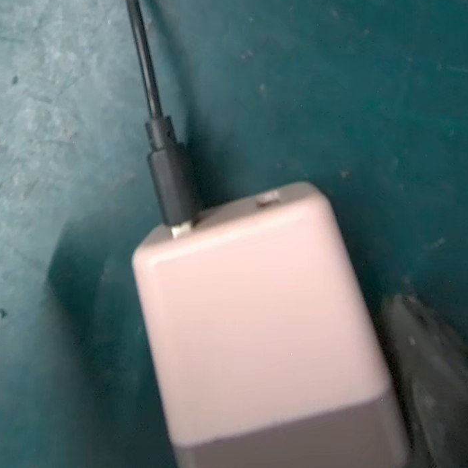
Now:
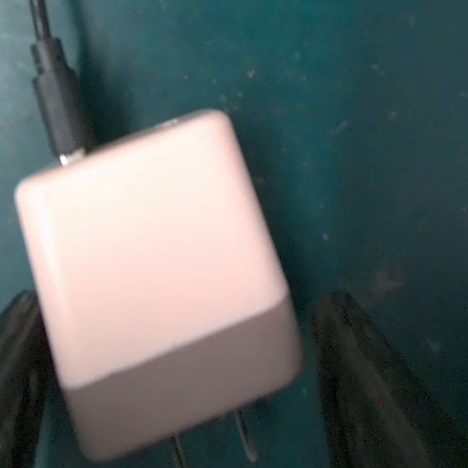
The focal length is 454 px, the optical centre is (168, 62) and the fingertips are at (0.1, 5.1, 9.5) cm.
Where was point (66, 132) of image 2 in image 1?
[176, 206]
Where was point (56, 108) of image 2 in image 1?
[167, 184]
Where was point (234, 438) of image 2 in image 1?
out of view
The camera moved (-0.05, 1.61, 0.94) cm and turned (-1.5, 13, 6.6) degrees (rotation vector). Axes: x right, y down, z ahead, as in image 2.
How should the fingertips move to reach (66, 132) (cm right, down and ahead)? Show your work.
In image 1: (176, 206)
Lens distortion: small
Without the rotation = (176, 206) rotated by (1.5, -13, -6.6) degrees = (88, 200)
Parallax in y = 200 - 132 = 68 px
Pixels from centre = 200 - 62 = 138 px
Depth = (focal length * move down - pixels from centre * move ahead) / parallax = (454 * 1.61 - 138 * 0.94) / 68 = (730.94 - 129.72) / 68 = 601.22 / 68 = 8.8 cm
Right of the camera = (x - centre x) * depth / focal length = (66 - 168) * 8.8 / 454 = -2.0 cm
Down from the camera = (y - centre y) * depth / focal length = (132 - 62) * 8.8 / 454 = 1.4 cm
Offset = (right, down, depth) - fingertips = (-2.0, 1.4, 8.8) - (0.1, 5.1, 9.5) = (-2.1, -3.7, -0.7) cm
If I closed now, would that point be between the fingertips? no
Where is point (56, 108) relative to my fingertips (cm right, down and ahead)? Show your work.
In image 1: (167, 184)
Lens distortion: small, but non-square pixels can throw off triangulation
Depth ≈ 8.8 cm
Right of the camera = (x - centre x) * depth / focal length = (56 - 168) * 8.8 / 454 = -2.2 cm
Down from the camera = (y - centre y) * depth / focal length = (108 - 62) * 8.8 / 454 = 0.9 cm
Offset = (right, down, depth) - fingertips = (-2.2, 0.9, 8.8) - (0.1, 5.1, 9.5) = (-2.3, -4.2, -0.7) cm
If I closed now, would that point be between the fingertips? no
